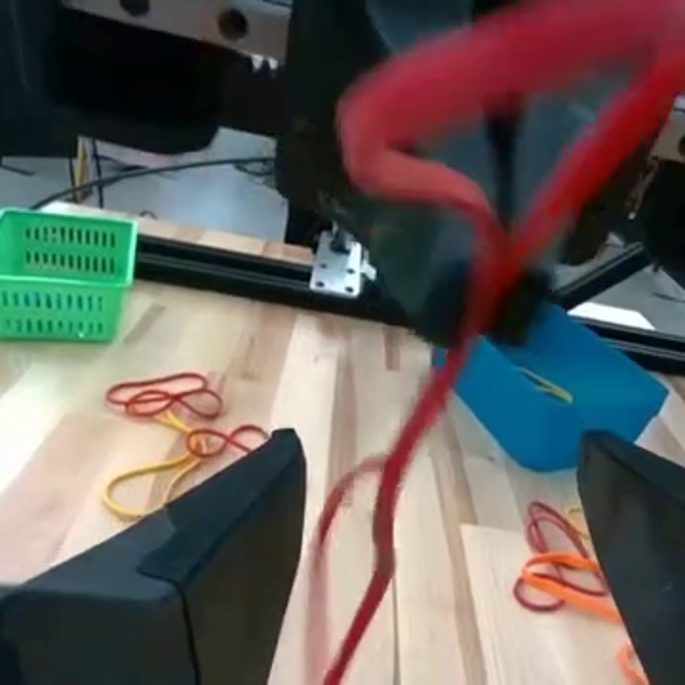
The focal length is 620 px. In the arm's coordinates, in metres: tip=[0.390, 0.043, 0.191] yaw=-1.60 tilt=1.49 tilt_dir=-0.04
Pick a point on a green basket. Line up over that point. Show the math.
Green basket: at (61, 305)
Spot straight below the gripper: (446, 455)
Gap right in the picture ≈ -0.231 m
Gap up in the picture ≈ 0.334 m
Picture right, in the arm's axes = (cos(yaw), sin(yaw)) = (cos(-1.60), sin(-1.60)) = (-0.029, -1.000)
Picture up, in the arm's axes = (-sin(yaw), cos(yaw)) = (1.000, -0.029)
Move = gap right × picture right + gap up × picture up = -0.231 × (-0.029, -1.000) + 0.334 × (1.000, -0.029) = (0.341, 0.221) m
Target = tip + move = (0.390, 0.043) + (0.341, 0.221) = (0.731, 0.264) m
Distance to move = √(0.341² + 0.221²) = 0.406 m
Lined up to begin with (within 0.02 m)? 0.406 ≥ 0.02, so no
